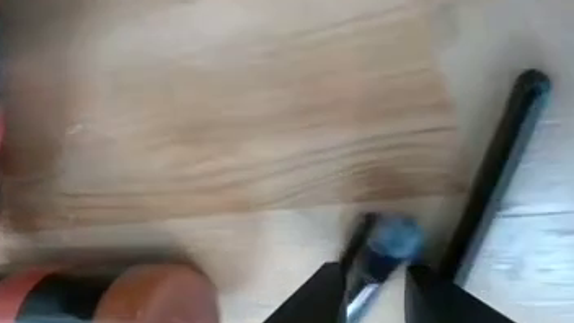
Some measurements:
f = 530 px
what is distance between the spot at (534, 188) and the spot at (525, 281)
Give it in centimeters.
Just about 2.4 cm.
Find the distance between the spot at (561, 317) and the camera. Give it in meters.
Estimated at 0.101 m.
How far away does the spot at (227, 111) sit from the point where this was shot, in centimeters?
The depth is 9.4 cm.
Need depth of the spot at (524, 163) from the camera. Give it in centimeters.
8.1 cm.
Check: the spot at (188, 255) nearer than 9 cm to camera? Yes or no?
No
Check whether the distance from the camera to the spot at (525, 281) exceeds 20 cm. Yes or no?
No
